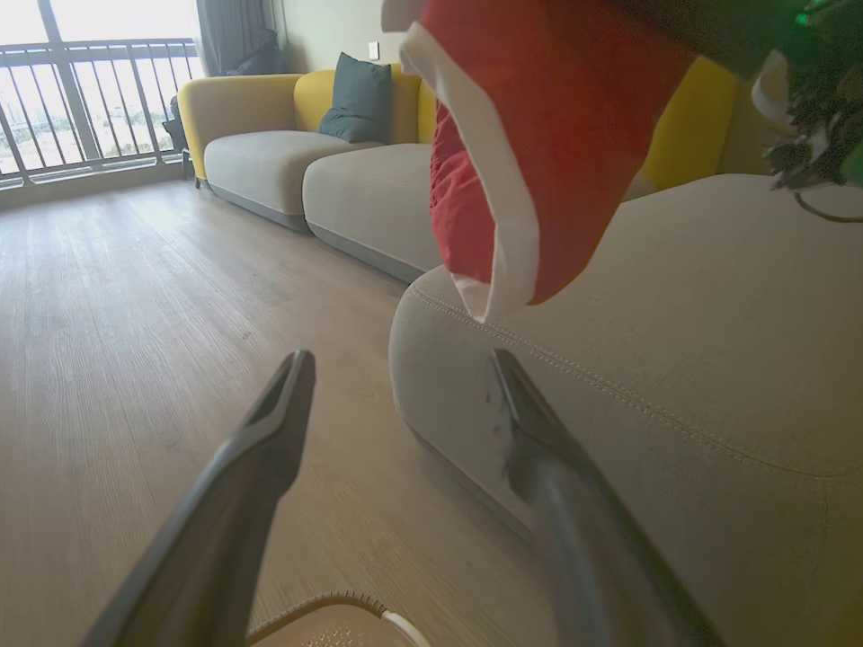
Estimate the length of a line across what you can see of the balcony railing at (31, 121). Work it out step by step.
True span ≈ 79.1 cm
Opposite edges: (26, 45), (36, 177)
Span in the image = sqrt((36 - 26)^2 + (177 - 45)^2) = 132 px
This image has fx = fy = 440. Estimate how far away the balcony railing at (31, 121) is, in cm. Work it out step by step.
Distance from the camera = focal length * true span / span in the image = 440 * 79.1 / 132 = 263.7 cm
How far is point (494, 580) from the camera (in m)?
0.590
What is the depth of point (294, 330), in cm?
118.1
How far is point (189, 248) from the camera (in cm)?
179.3
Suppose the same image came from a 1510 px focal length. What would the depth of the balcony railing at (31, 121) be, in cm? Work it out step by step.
Distance from the camera = focal length * true span / span in the image = 1510 * 79.1 / 132 = 904.9 cm
